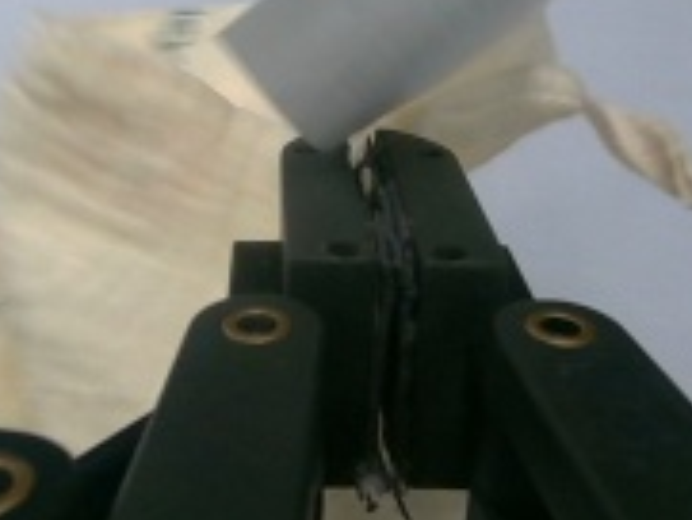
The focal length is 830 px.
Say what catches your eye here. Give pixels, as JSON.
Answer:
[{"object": "cream cloth", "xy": [89, 200]}]

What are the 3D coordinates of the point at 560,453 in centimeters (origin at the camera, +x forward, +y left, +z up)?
(6.5, -1.6, -1.5)

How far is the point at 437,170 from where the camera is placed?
0.380 ft

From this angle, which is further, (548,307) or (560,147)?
(560,147)

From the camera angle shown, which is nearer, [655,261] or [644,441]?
[644,441]

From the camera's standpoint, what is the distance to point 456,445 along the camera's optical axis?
3.48 inches

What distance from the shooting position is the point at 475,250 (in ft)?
0.297

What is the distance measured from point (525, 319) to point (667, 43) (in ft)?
0.703

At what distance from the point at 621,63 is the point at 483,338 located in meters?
0.203

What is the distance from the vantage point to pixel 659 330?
21.6cm

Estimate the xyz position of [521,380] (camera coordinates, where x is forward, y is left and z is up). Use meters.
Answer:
(0.073, -0.015, -0.010)

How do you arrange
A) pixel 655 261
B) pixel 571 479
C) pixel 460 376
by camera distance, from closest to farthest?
pixel 571 479 → pixel 460 376 → pixel 655 261

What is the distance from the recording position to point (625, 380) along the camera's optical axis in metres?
0.073

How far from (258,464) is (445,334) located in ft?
0.105

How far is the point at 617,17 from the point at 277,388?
236mm

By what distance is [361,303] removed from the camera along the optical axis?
88 millimetres

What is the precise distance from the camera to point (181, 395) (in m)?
0.069

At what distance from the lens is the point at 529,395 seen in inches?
2.79
